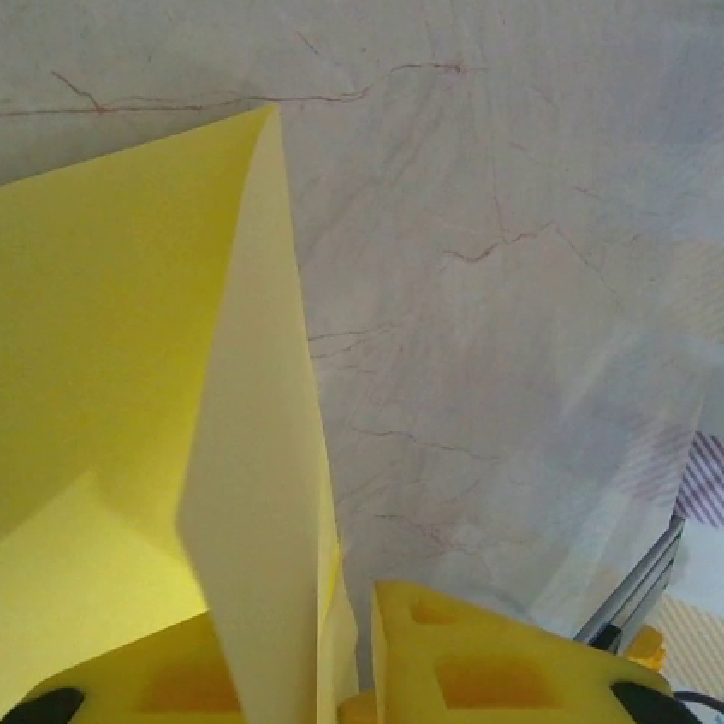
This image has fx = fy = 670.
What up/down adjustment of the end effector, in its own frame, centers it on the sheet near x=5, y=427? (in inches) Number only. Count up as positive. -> 0.9
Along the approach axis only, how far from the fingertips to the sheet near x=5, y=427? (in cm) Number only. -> 1.4
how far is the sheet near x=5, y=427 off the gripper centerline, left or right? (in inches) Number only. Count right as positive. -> -1.9
